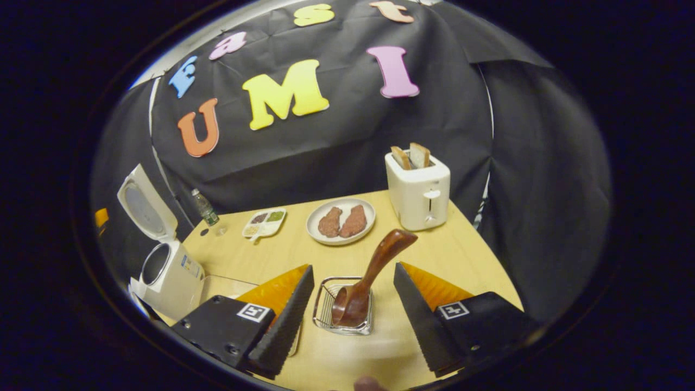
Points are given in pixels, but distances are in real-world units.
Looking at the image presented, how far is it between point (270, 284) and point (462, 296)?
5.15 inches

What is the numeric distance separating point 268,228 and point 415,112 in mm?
744

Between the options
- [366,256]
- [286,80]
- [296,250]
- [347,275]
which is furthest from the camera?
[286,80]

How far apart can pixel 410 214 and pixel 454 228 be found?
0.133 meters

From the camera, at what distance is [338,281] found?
32.7 cm

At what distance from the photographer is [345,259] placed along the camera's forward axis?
1.249ft

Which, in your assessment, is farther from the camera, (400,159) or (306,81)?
(306,81)

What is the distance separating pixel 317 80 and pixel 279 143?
34.2 cm

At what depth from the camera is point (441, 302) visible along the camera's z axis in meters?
0.076

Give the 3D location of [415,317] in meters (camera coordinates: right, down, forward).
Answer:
(0.042, 0.087, 0.082)

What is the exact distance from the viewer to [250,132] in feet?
2.041

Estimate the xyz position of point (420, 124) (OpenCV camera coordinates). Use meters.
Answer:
(0.294, -0.351, 0.621)

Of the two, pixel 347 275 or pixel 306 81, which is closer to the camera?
pixel 347 275

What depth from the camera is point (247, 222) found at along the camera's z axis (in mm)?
607

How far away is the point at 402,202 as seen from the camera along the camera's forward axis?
386 millimetres

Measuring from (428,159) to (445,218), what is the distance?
17.0 centimetres

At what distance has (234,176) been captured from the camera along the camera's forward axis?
0.700 metres

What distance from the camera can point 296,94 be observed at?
56.4 cm

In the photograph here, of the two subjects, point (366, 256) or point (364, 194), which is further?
point (364, 194)

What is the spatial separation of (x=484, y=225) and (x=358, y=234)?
0.898 m

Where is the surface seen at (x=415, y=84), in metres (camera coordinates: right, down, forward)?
(0.271, -0.533, 0.532)

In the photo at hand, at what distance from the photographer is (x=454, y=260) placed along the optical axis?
30.1cm

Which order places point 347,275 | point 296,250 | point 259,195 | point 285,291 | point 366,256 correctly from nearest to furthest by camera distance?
point 285,291 → point 347,275 → point 366,256 → point 296,250 → point 259,195
